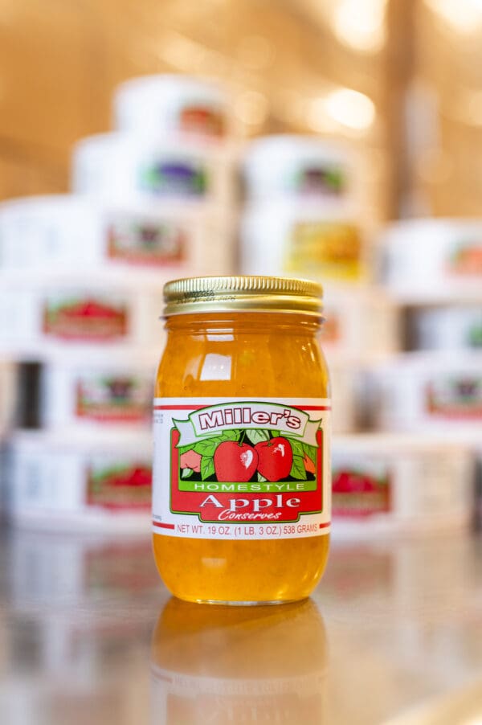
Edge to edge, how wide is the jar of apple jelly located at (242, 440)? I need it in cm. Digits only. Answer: 7.4
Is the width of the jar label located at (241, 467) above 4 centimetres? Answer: yes
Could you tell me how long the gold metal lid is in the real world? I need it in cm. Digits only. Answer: 6.8
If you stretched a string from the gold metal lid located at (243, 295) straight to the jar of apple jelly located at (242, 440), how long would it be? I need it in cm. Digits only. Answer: 6.3
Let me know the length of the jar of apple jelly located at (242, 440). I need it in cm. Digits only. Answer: 13.9
